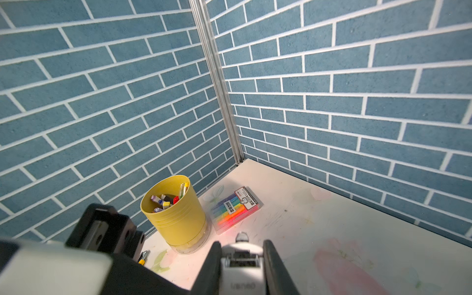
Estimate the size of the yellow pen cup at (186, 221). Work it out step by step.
True span: about 18.9 cm
Edges: (156, 183), (203, 243)
Span in pixels = sqrt((203 - 156)^2 + (243 - 183)^2) = 76 px
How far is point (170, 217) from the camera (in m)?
0.357
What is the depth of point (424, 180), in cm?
32.0
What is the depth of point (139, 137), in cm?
48.4
